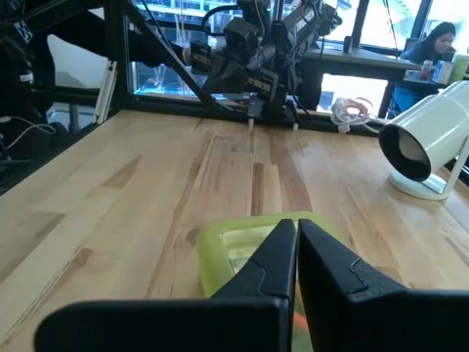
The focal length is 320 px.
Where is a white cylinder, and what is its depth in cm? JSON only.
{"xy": [436, 121], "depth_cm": 45.3}
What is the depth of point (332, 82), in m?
0.894
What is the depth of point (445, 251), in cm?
40.2
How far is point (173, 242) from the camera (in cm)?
35.7
